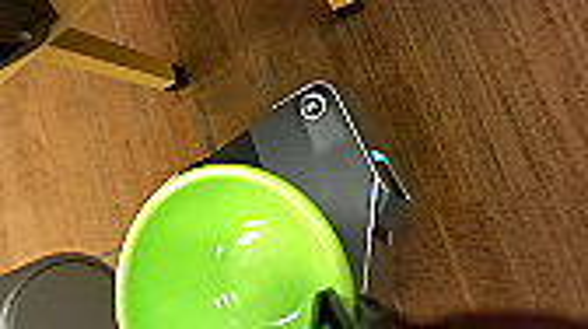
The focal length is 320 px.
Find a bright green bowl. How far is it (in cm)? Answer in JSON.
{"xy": [232, 257], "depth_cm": 17.7}
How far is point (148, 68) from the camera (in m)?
1.03
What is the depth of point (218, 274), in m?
0.17
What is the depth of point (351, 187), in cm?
61.2
